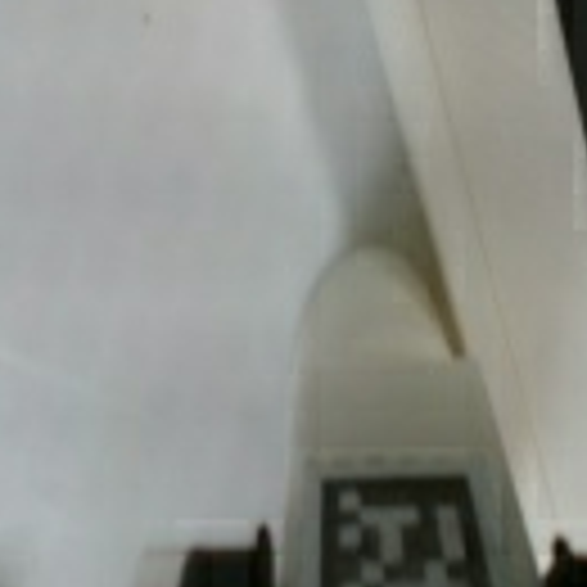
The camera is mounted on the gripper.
**Question:** Less than 74 millimeters from the camera: is that where point 42,237 is?
**Answer:** Nope.

**Question:** Less than 220 millimeters from the camera: is that where point 47,354 is?
**Answer:** Yep.

**Question:** Less than 100 millimeters from the camera: is that where point 218,142 is?
**Answer:** Nope.

**Question:** Less than 330 millimeters from the camera: is that where point 56,372 is?
**Answer:** Yep.

**Question:** Less than 76 millimeters from the camera: is that where point 544,471 is?
**Answer:** Nope.

